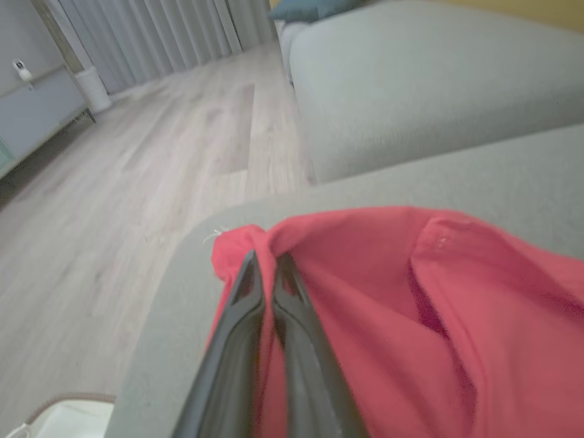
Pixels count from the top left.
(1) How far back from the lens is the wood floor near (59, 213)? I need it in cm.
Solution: The wood floor near (59, 213) sits about 132.4 cm away.
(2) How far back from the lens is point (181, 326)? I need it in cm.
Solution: Point (181, 326) sits about 26.5 cm away.
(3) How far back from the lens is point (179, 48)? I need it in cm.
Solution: Point (179, 48) sits about 313.2 cm away.
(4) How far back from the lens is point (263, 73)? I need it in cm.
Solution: Point (263, 73) sits about 228.3 cm away.
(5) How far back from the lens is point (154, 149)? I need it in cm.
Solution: Point (154, 149) sits about 164.2 cm away.
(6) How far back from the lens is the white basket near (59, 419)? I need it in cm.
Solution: The white basket near (59, 419) sits about 46.1 cm away.
